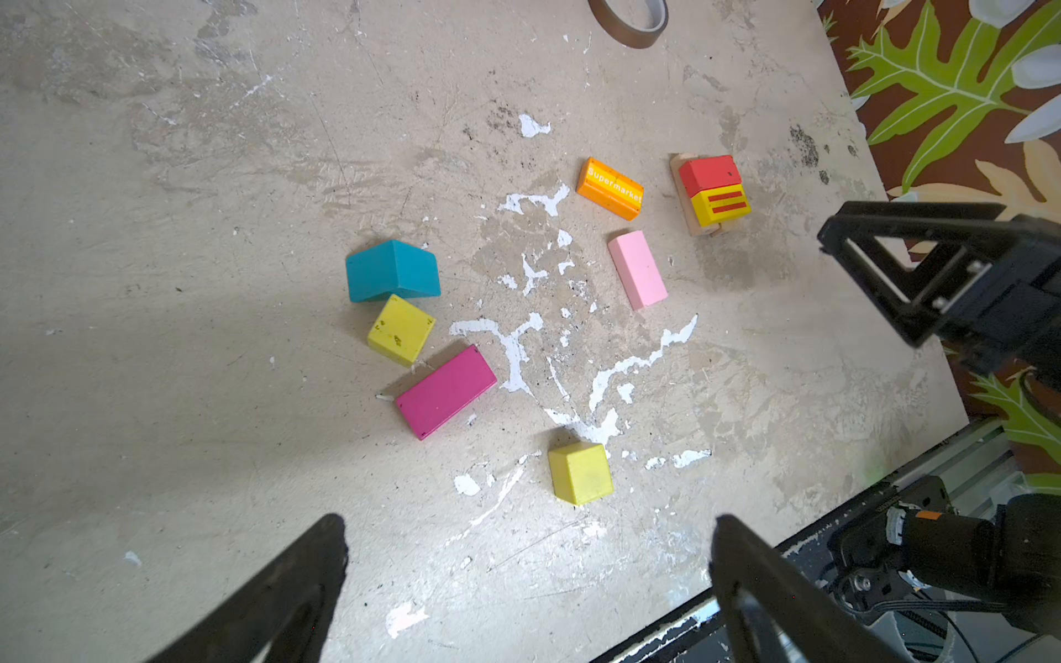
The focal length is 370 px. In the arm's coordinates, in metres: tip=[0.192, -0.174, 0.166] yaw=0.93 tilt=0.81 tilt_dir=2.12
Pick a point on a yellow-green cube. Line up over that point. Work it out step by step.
Yellow-green cube: pixel (403, 325)
Spot straight below the gripper: (434, 481)
Offset right in the image ≈ -0.028 m
Offset up in the image ≈ 0.084 m
Image right, in the arm's axes = (cos(yaw), sin(yaw)) = (cos(0.93), sin(0.93)) = (0.598, 0.802)
Image up, in the arm's axes = (-sin(yaw), cos(yaw)) = (-0.802, 0.598)
Move = offset right × image right + offset up × image up = -0.028 × (0.598, 0.802) + 0.084 × (-0.802, 0.598) = (-0.084, 0.028) m
Goal = tip + move = (0.192, -0.174) + (-0.084, 0.028) = (0.108, -0.146) m
Length of the move = √((-0.084)² + 0.028²) = 0.089 m
Already lined up (within 0.02 m)? 0.089 ≥ 0.02, so no
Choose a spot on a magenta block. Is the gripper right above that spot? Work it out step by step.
Magenta block: pixel (462, 380)
Spot straight below the gripper: (434, 481)
Offset right in the image ≈ 0.012 m
Offset up in the image ≈ 0.058 m
Image right, in the arm's axes = (cos(yaw), sin(yaw)) = (cos(0.93), sin(0.93)) = (0.598, 0.802)
Image up, in the arm's axes = (-sin(yaw), cos(yaw)) = (-0.802, 0.598)
Move = offset right × image right + offset up × image up = 0.012 × (0.598, 0.802) + 0.058 × (-0.802, 0.598) = (-0.039, 0.044) m
Goal = tip + move = (0.192, -0.174) + (-0.039, 0.044) = (0.153, -0.130) m
Length of the move = √((-0.039)² + 0.044²) = 0.059 m
Lined up (within 0.02 m)? 0.059 ≥ 0.02, so no
